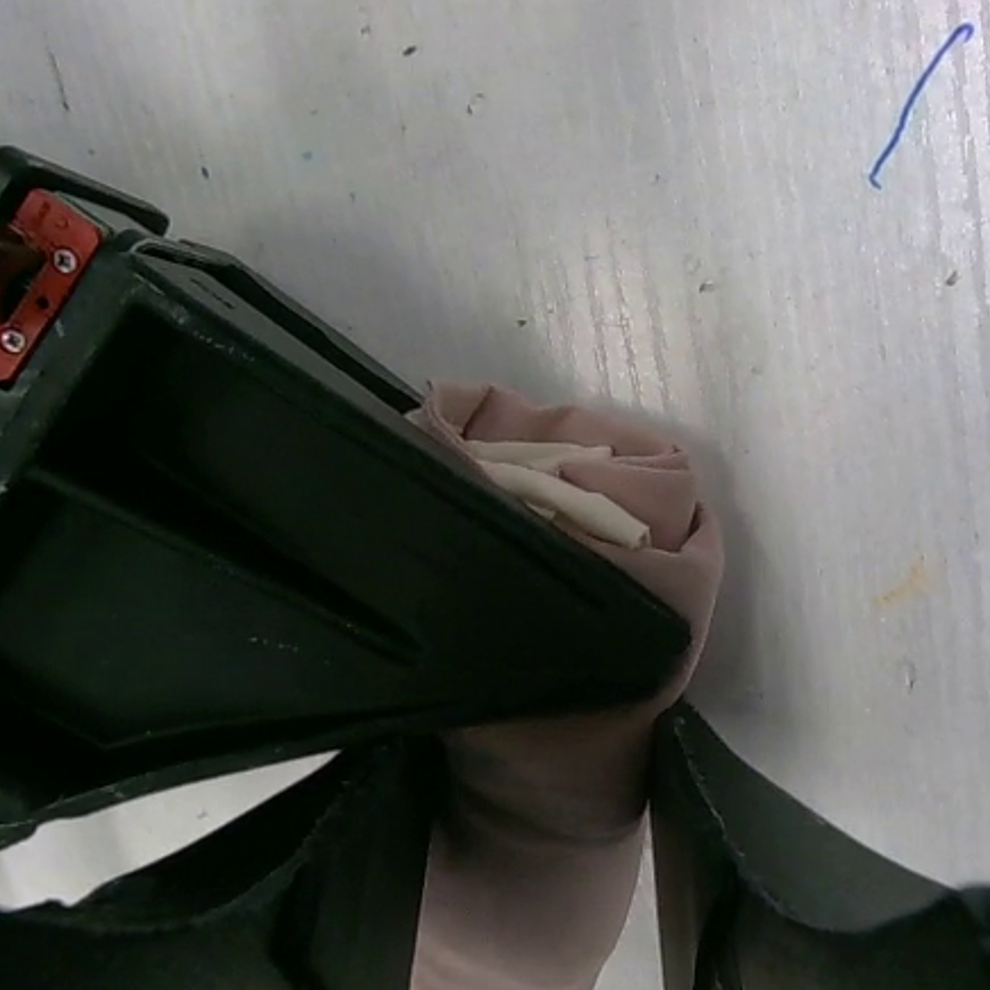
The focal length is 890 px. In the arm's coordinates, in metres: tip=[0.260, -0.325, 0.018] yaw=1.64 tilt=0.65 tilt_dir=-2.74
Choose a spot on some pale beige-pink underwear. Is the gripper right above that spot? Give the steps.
Pale beige-pink underwear: pixel (548, 841)
Spot straight below the gripper: (547, 698)
Gap right in the picture ≈ 0.006 m
Gap up in the picture ≈ -0.012 m
Picture right, in the arm's axes = (cos(yaw), sin(yaw)) = (cos(1.64), sin(1.64)) = (-0.069, 0.998)
Picture up, in the arm's axes = (-sin(yaw), cos(yaw)) = (-0.998, -0.069)
Move = gap right · picture right + gap up · picture up = 0.006 · (-0.069, 0.998) + (-0.012) · (-0.998, -0.069) = (0.012, 0.007) m
Goal = tip + move = (0.260, -0.325) + (0.012, 0.007) = (0.272, -0.318) m
Distance to move = √(0.012² + 0.007²) = 0.014 m
Lined up (within 0.02 m)? 0.014 < 0.02, so yes
